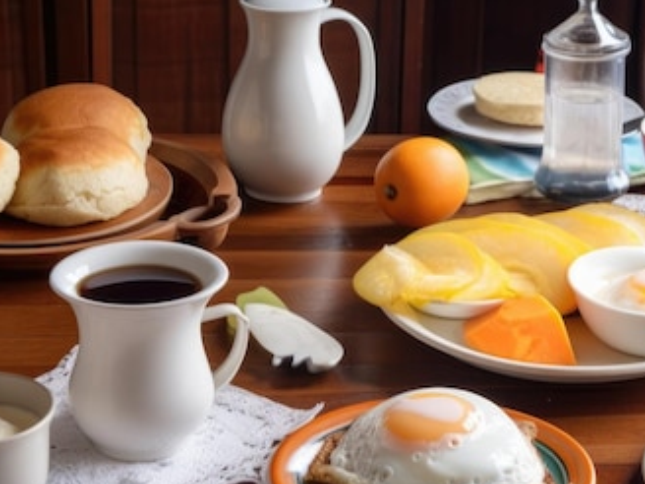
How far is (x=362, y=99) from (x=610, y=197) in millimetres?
297

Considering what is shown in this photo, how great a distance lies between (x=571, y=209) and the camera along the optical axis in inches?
63.6

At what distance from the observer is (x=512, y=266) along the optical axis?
1.45 metres

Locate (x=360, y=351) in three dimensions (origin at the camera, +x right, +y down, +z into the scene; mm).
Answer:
(33, 94, 1386)

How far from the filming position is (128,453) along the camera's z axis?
3.85 ft

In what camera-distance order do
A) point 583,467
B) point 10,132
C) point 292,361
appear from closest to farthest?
1. point 583,467
2. point 292,361
3. point 10,132

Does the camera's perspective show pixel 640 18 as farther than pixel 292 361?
Yes

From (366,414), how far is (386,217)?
59cm

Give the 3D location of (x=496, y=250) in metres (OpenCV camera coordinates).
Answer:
(0.16, 0.01, 1.46)

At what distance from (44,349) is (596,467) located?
49 cm

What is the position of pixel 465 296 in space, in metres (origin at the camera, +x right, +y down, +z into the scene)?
(0.12, 0.05, 1.40)

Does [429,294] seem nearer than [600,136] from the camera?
Yes

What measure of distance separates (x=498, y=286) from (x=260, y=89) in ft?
1.36

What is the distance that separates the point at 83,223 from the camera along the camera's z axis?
1.56 metres

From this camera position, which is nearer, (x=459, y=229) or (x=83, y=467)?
(x=83, y=467)

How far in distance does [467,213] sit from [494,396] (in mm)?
455

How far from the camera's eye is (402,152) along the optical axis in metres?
1.65

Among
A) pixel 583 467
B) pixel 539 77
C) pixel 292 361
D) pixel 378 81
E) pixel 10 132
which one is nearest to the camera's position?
pixel 583 467

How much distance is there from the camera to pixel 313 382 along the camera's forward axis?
133cm

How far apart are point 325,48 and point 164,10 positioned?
0.27 metres

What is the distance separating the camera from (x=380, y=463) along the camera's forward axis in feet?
3.56

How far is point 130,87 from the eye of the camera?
2.70m

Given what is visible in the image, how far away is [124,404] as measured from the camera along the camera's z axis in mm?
1153
